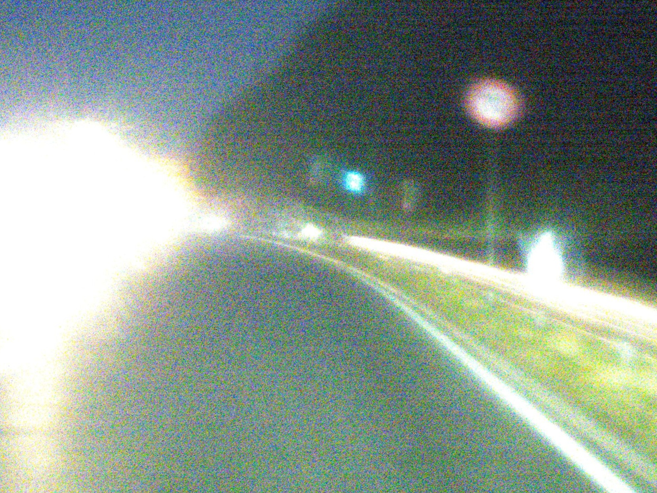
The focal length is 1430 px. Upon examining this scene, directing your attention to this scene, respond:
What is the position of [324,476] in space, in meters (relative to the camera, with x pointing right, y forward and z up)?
(-0.02, 8.29, -1.32)

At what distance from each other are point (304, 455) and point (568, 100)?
10987mm

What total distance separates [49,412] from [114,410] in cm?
49

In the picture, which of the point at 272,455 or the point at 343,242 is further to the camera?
the point at 343,242

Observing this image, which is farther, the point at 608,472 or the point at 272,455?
the point at 272,455

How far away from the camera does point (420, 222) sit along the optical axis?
19314 millimetres

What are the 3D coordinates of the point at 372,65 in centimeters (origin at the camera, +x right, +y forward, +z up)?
(59, 1921, 240)

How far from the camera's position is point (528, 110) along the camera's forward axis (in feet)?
62.5

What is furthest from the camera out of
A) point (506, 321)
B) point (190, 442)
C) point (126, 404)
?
point (506, 321)

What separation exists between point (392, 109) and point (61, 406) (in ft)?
29.8

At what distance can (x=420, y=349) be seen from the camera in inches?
757

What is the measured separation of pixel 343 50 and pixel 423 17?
1141 mm

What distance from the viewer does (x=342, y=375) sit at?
42.9 feet

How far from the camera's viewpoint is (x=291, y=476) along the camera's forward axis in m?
8.35

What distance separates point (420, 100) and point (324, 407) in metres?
8.59

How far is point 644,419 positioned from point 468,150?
32.9ft

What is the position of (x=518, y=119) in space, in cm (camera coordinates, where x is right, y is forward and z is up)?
(253, 1908, 167)

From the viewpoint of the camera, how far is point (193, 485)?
8090mm

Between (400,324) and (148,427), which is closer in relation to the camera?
(148,427)

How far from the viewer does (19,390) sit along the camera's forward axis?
12.3m

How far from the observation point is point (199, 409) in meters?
11.1

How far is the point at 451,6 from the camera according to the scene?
62.4 feet

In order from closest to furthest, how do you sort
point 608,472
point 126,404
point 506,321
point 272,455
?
1. point 608,472
2. point 272,455
3. point 126,404
4. point 506,321
